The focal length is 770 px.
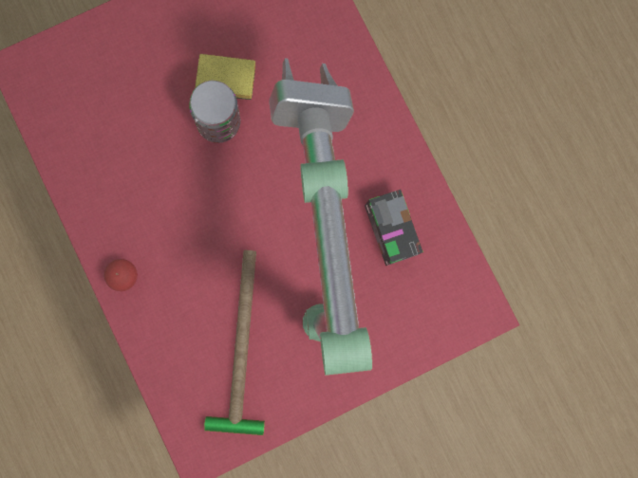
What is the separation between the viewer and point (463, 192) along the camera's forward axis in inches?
87.48

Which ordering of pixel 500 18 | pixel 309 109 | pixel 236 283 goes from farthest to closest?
1. pixel 500 18
2. pixel 236 283
3. pixel 309 109

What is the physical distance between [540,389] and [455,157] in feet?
2.28

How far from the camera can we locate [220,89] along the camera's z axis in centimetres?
136.6

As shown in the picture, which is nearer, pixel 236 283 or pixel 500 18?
pixel 236 283

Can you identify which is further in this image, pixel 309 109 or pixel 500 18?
pixel 500 18

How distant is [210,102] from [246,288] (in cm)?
35.1

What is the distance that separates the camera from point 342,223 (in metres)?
1.00

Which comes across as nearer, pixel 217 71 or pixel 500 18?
pixel 217 71

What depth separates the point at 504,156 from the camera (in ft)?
7.35

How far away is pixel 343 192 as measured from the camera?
3.350ft

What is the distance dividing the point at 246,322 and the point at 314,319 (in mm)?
172

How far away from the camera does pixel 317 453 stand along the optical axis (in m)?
2.12

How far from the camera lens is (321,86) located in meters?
1.09

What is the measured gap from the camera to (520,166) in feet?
7.34

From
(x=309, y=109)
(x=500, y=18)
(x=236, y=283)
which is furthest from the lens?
(x=500, y=18)

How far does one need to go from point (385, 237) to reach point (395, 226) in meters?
0.03

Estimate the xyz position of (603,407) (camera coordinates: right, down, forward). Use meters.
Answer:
(0.794, 0.471, 2.178)

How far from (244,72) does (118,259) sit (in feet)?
1.42

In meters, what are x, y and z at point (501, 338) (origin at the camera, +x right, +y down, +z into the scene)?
(0.514, 0.279, 2.183)

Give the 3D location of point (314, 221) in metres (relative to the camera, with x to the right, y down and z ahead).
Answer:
(-0.006, -0.023, 1.011)

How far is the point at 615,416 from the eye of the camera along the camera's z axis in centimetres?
217.7

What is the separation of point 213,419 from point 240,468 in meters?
0.75
